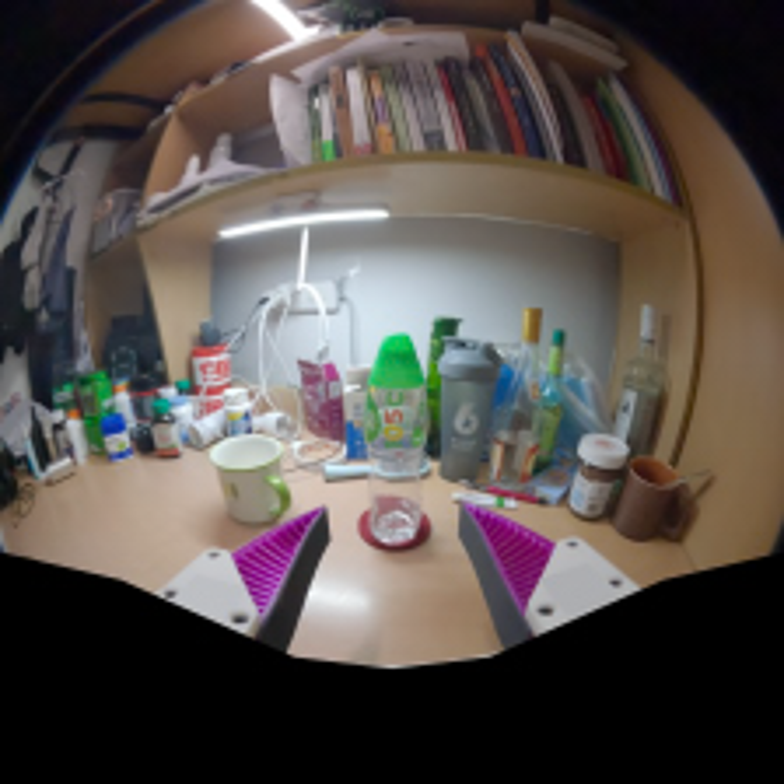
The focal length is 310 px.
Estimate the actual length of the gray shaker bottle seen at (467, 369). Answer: Around 0.215m long.
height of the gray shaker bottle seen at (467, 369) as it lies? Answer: Its top is 0.208m up.
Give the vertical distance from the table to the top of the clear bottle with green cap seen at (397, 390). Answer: Its top is 0.226m up.
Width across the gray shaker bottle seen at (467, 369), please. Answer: My estimate is 0.066m.
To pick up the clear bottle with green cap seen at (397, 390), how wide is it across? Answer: It's about 0.057m across.
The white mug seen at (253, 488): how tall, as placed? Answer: It stands 0.091m high.
